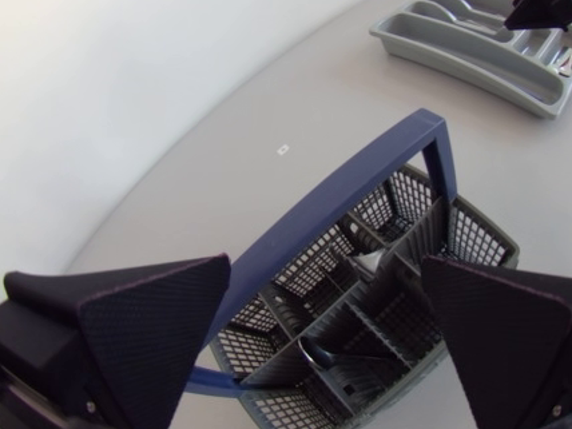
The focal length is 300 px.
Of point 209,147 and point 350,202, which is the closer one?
point 350,202

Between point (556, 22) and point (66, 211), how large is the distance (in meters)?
0.911

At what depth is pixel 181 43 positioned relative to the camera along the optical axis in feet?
1.740

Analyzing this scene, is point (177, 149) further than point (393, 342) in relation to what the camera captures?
Yes

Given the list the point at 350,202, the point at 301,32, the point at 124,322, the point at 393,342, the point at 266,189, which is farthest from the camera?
the point at 301,32

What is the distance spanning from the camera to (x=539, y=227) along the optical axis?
24.6 cm

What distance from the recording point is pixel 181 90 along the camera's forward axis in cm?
59.5

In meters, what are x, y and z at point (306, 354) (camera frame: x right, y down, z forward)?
(0.012, 0.098, 0.195)

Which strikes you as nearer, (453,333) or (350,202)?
(453,333)

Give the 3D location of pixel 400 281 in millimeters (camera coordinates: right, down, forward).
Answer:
(95, 59, 241)

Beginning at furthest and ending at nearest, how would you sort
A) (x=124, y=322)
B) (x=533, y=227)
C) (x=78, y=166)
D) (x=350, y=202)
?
(x=78, y=166), (x=533, y=227), (x=350, y=202), (x=124, y=322)

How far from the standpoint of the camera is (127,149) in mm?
605

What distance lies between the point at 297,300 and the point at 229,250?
169 mm

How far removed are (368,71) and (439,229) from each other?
0.377m

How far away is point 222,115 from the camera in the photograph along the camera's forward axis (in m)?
0.622

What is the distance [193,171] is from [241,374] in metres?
0.429

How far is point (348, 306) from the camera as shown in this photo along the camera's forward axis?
0.216 metres

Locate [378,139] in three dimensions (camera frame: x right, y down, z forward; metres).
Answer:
(0.044, -0.035, 0.136)

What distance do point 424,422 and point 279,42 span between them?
75.9 centimetres

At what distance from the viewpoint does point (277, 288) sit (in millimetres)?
276

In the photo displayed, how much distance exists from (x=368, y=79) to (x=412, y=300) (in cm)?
38.3

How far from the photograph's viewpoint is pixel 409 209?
0.281 meters

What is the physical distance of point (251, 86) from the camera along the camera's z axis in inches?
24.87
